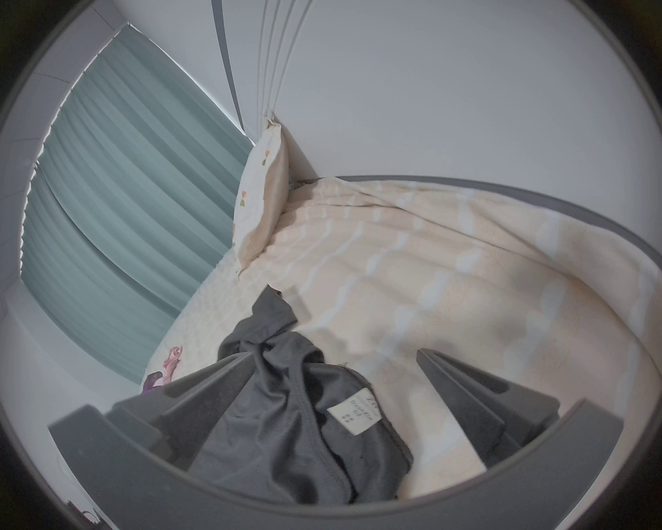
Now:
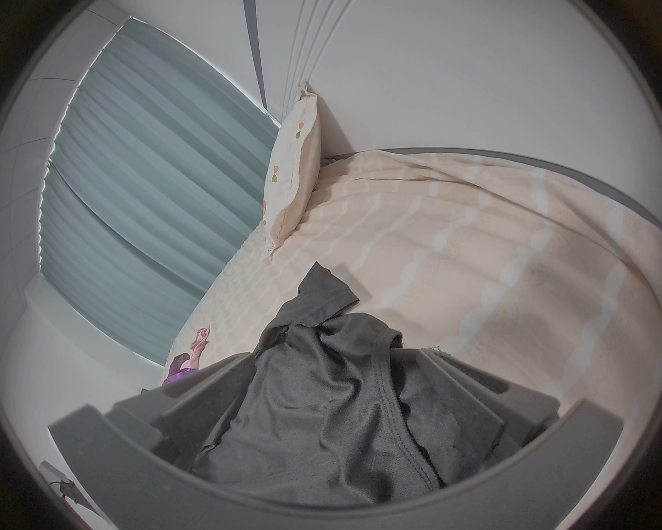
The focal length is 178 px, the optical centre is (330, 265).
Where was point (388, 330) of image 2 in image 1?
[308, 347]
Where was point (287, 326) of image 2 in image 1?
[238, 343]
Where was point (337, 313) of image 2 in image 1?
[278, 331]
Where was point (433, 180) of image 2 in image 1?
[377, 206]
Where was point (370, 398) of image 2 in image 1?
[293, 407]
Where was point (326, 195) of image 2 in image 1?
[291, 219]
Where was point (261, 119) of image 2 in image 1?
[240, 140]
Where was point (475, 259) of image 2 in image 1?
[398, 281]
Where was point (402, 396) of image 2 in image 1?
[319, 407]
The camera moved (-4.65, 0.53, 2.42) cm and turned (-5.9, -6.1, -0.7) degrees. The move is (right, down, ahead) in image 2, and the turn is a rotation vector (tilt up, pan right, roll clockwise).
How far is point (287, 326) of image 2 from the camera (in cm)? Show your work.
Match in image 1: (238, 343)
Lens distortion: too large to triangulate
Depth: about 20.5 cm
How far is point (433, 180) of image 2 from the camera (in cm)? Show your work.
Match in image 1: (377, 206)
Lens distortion: too large to triangulate
Depth: about 22.3 cm
